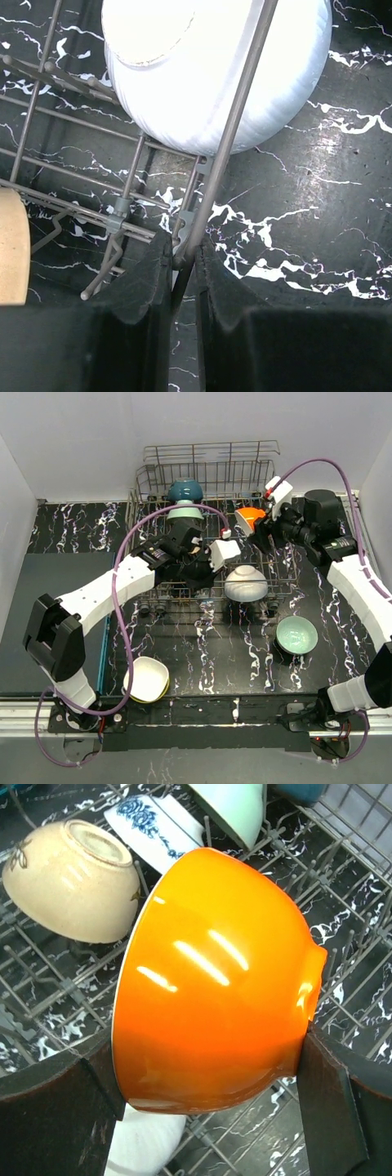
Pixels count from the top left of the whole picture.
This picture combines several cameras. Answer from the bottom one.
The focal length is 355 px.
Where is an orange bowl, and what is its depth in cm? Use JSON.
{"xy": [212, 981], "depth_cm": 11.0}
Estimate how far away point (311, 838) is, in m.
0.489
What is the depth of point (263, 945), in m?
0.118
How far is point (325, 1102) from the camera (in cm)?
9.7
